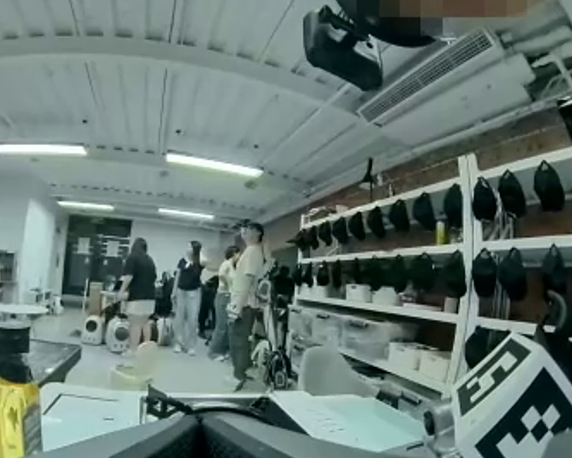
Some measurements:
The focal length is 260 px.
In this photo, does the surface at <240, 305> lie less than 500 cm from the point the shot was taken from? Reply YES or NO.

YES

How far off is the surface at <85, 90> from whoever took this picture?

Its depth is about 211 cm.

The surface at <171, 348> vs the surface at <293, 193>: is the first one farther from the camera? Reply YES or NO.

NO

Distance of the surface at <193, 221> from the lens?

Approximately 497 cm.

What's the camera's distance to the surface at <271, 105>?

Looks like 281 cm.

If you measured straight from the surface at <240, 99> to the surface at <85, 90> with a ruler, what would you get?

Around 162 cm, point to point.

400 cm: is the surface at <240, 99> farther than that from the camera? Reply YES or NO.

NO

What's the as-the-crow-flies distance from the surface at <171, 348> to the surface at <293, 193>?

327 cm or so.

